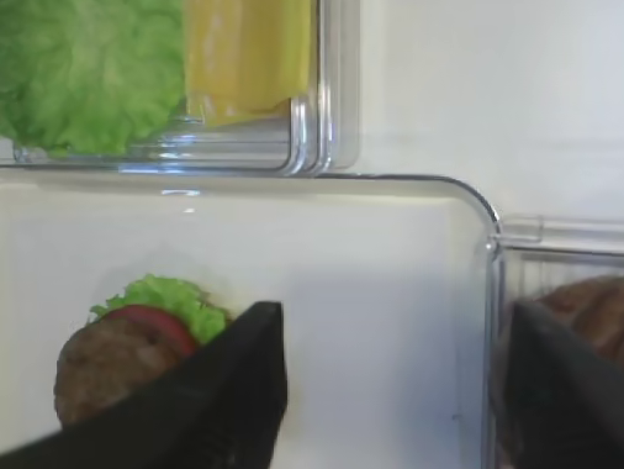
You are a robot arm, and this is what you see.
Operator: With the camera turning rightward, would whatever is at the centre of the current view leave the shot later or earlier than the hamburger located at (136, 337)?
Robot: later
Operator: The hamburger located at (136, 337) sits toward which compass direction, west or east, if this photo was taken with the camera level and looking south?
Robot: east
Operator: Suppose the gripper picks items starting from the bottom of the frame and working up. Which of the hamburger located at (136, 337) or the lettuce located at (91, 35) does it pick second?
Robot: the lettuce
